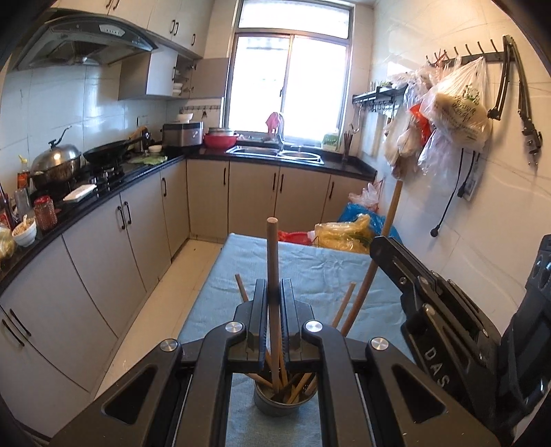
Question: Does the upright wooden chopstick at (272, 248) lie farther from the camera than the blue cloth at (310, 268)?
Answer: nope

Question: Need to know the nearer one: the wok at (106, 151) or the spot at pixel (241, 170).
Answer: the wok at (106, 151)

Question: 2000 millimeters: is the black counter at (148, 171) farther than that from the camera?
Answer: nope

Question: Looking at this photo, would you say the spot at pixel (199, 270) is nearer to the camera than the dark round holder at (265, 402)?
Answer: nope

